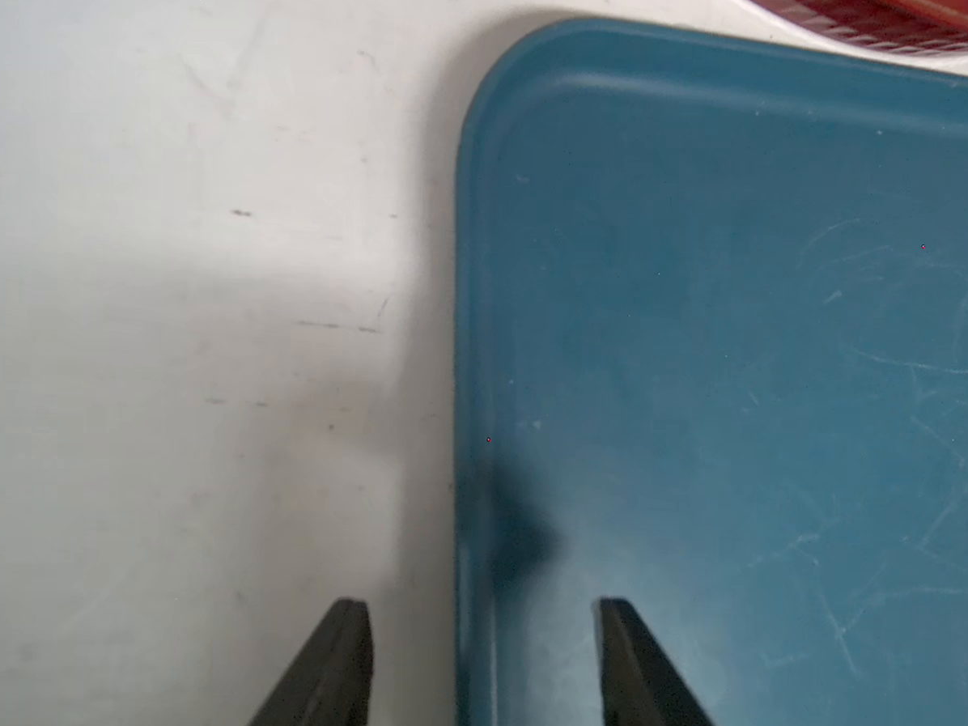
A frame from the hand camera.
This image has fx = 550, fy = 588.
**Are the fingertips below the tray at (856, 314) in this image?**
Yes.

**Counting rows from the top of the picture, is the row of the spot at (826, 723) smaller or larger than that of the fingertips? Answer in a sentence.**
The row number is larger for the spot at (826, 723).

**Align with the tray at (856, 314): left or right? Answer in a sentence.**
Compared with the jaws, the tray is off to the right.

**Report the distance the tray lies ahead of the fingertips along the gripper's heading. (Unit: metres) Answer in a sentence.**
Along the tool axis, the tray sits beyond the tool tip by 0.059 m.

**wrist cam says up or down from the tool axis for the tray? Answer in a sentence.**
To line up on the tray, the camera view shows the gripper should go up.

